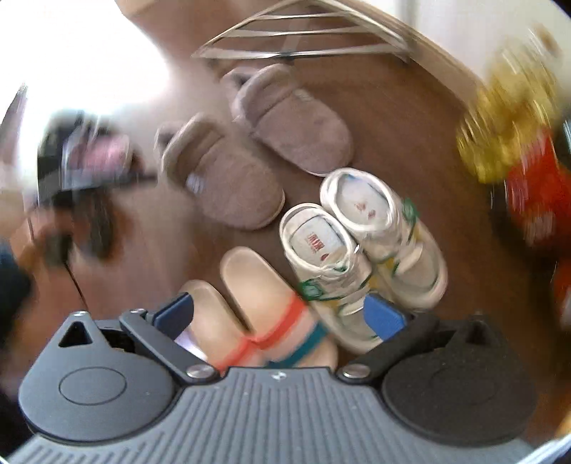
Compared with the spot at (97, 260), is the spot at (284, 307) farther from the camera? Reply YES or NO. -> NO.
Report the depth value at the spot at (333, 116). Round it. -> 40cm.
Between the spot at (284, 307) and the spot at (333, 116), how far is it? Round it. -> 31cm.
Camera-to-spot at (500, 257) range? Round it. -> 32cm.
Tell me how far into the scene the spot at (329, 216) sits, measured from the camera. Round it. -> 36cm.
